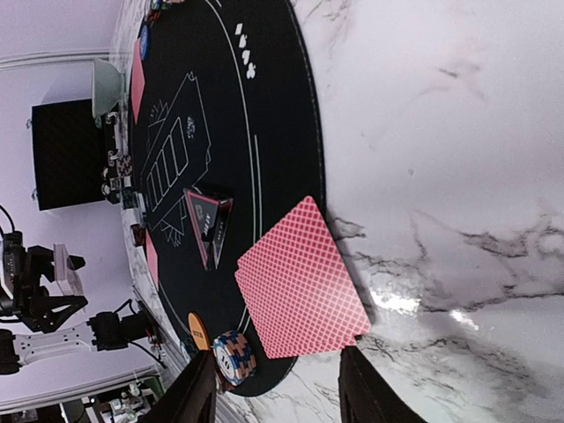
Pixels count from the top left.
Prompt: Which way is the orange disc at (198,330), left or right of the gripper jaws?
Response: left

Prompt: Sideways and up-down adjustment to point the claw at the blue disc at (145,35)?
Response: 164 mm to the left, 146 mm up

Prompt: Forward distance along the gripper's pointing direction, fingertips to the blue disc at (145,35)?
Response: roughly 326 mm

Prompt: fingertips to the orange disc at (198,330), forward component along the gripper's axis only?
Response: roughly 149 mm

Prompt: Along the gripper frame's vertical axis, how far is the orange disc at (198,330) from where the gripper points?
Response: 157 mm down

